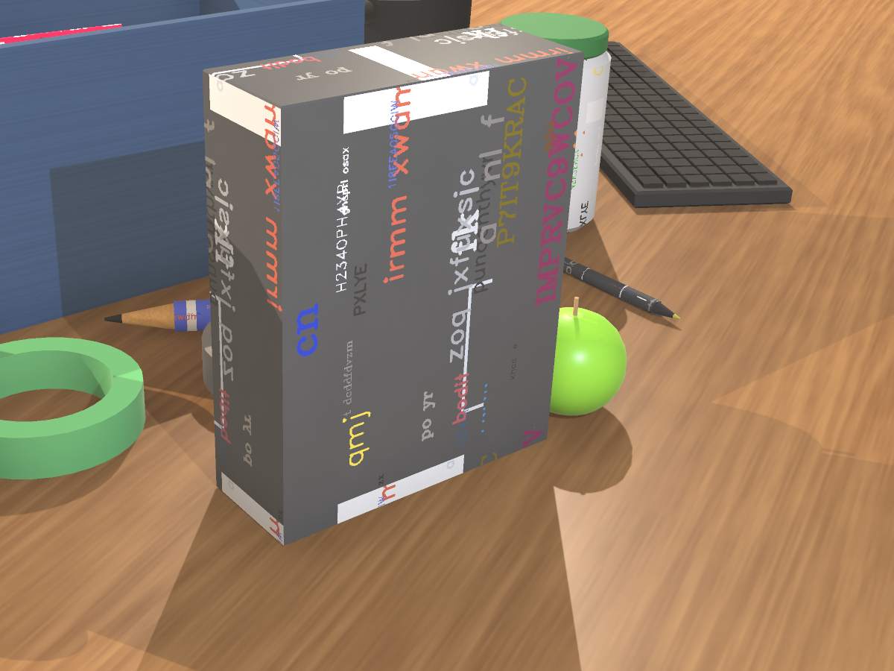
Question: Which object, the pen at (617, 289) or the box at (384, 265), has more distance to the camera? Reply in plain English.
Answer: I think the pen.

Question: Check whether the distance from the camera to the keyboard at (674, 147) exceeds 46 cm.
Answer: yes

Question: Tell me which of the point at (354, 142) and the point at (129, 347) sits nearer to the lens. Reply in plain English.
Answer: Pretty sure it's the point at (354, 142).

